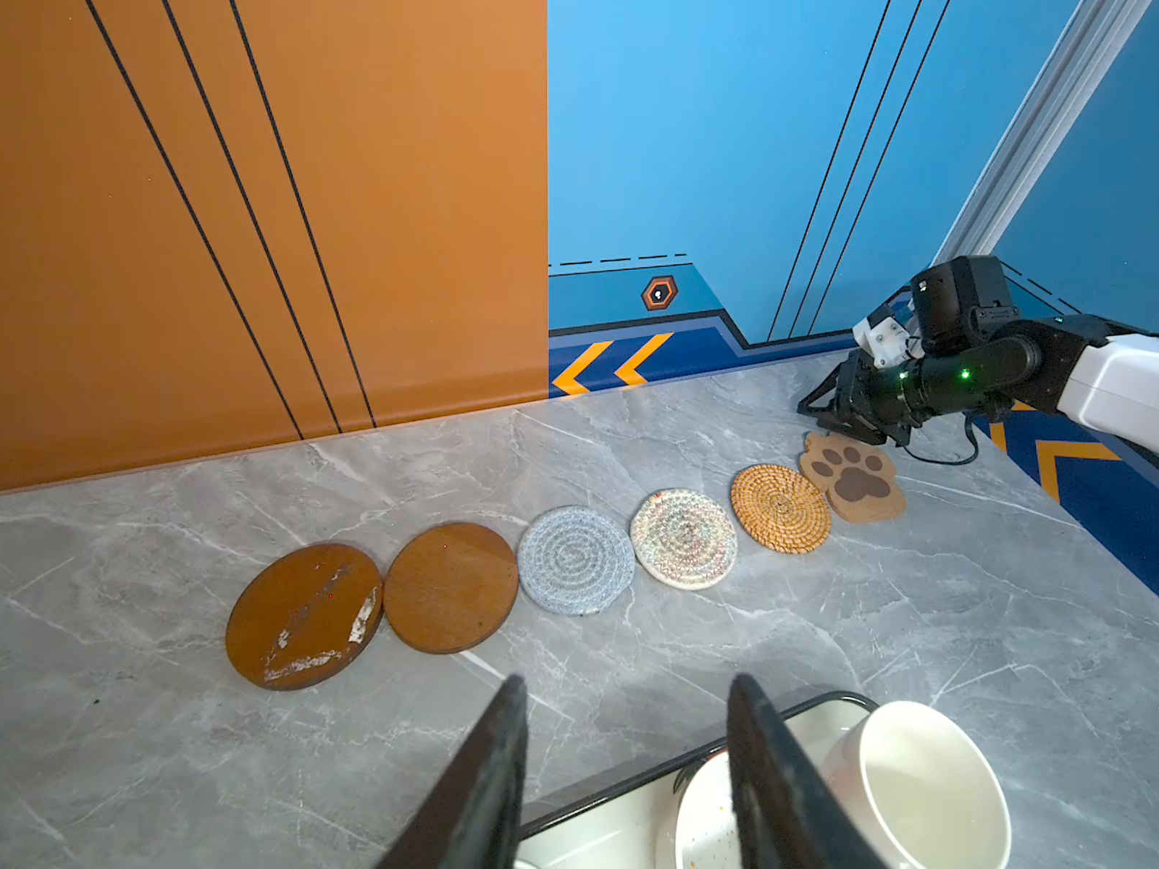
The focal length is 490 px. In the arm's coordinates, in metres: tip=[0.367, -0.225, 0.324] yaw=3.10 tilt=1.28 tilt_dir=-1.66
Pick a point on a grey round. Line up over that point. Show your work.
Grey round: pixel (575, 558)
Spot straight below the gripper: below the picture
Offset right in the picture ~ -0.005 m
Offset up in the picture ~ 0.216 m
Picture right, in the arm's axes = (cos(yaw), sin(yaw)) = (cos(3.10), sin(3.10)) = (-0.999, 0.042)
Picture up, in the arm's axes = (-sin(yaw), cos(yaw)) = (-0.042, -0.999)
Move = offset right * picture right + offset up * picture up = -0.005 * (-0.999, 0.042) + 0.216 * (-0.042, -0.999) = (-0.004, -0.216) m
Goal = tip + move = (0.367, -0.225) + (-0.004, -0.216) = (0.363, -0.441) m
Length of the move = sqrt((-0.004)**2 + (-0.216)**2) = 0.216 m
Lined up already (within 0.02 m)? 0.216 >= 0.02, so no
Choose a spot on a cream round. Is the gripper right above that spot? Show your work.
Cream round: pixel (684, 538)
Spot straight below the gripper: below the picture
Offset right in the picture ~ 0.099 m
Offset up in the picture ~ 0.242 m
Picture right, in the arm's axes = (cos(yaw), sin(yaw)) = (cos(3.10), sin(3.10)) = (-0.999, 0.042)
Picture up, in the arm's axes = (-sin(yaw), cos(yaw)) = (-0.042, -0.999)
Move = offset right * picture right + offset up * picture up = 0.099 * (-0.999, 0.042) + 0.242 * (-0.042, -0.999) = (-0.109, -0.238) m
Goal = tip + move = (0.367, -0.225) + (-0.109, -0.238) = (0.258, -0.463) m
Length of the move = sqrt((-0.109)**2 + (-0.238)**2) = 0.262 m
Lined up (within 0.02 m)? 0.262 >= 0.02, so no
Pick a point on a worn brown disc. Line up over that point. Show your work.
Worn brown disc: pixel (303, 616)
Spot straight below the gripper: below the picture
Offset right in the picture ~ -0.215 m
Offset up in the picture ~ 0.152 m
Picture right, in the arm's axes = (cos(yaw), sin(yaw)) = (cos(3.10), sin(3.10)) = (-0.999, 0.042)
Picture up, in the arm's axes = (-sin(yaw), cos(yaw)) = (-0.042, -0.999)
Move = offset right * picture right + offset up * picture up = -0.215 * (-0.999, 0.042) + 0.152 * (-0.042, -0.999) = (0.208, -0.161) m
Goal = tip + move = (0.367, -0.225) + (0.208, -0.161) = (0.575, -0.386) m
Length of the move = sqrt(0.208**2 + (-0.161)**2) = 0.263 m
Lined up already (within 0.02 m)? 0.263 >= 0.02, so no
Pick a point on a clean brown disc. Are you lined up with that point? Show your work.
Clean brown disc: pixel (450, 587)
Spot straight below the gripper: below the picture
Offset right in the picture ~ -0.110 m
Offset up in the picture ~ 0.181 m
Picture right, in the arm's axes = (cos(yaw), sin(yaw)) = (cos(3.10), sin(3.10)) = (-0.999, 0.042)
Picture up, in the arm's axes = (-sin(yaw), cos(yaw)) = (-0.042, -0.999)
Move = offset right * picture right + offset up * picture up = -0.110 * (-0.999, 0.042) + 0.181 * (-0.042, -0.999) = (0.102, -0.185) m
Goal = tip + move = (0.367, -0.225) + (0.102, -0.185) = (0.469, -0.410) m
Length of the move = sqrt(0.102**2 + (-0.185)**2) = 0.211 m
Lined up (within 0.02 m)? 0.211 >= 0.02, so no
